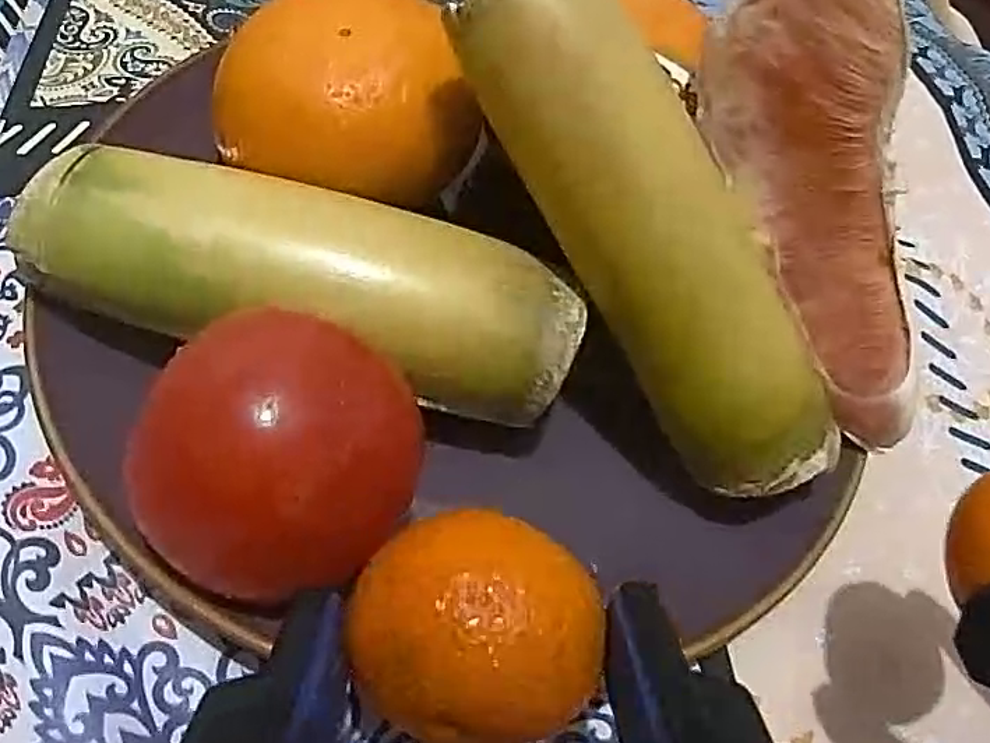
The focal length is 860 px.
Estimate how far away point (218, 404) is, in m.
0.122
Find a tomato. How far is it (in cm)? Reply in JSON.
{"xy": [274, 450], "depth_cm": 12.2}
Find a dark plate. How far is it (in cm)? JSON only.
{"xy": [592, 475], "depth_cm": 17.9}
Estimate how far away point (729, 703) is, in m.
0.089
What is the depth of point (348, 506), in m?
0.127
